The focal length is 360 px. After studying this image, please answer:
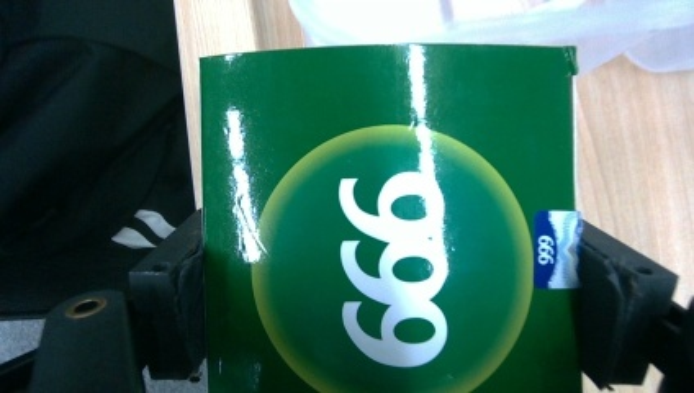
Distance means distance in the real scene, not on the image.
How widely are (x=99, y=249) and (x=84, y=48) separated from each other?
0.192 m

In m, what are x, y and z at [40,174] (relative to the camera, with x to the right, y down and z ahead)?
(-0.195, -0.014, 0.224)

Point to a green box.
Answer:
[388,221]

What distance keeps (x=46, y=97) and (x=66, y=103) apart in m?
0.011

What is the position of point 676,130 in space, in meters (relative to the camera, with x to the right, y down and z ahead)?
(0.223, -0.045, 0.239)

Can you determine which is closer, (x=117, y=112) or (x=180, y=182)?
(x=117, y=112)

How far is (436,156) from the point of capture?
2.49 inches

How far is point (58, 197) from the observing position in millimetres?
262

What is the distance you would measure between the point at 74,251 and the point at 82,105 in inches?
6.27

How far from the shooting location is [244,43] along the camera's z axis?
0.230m

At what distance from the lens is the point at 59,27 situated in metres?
0.214

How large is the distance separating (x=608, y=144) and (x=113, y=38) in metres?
0.329

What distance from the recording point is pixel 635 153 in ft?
0.776

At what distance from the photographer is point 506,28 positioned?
133 millimetres

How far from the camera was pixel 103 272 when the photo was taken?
12.79 inches

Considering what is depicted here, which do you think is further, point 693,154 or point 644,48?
point 693,154

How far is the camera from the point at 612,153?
23.6cm

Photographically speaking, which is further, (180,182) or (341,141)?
(180,182)
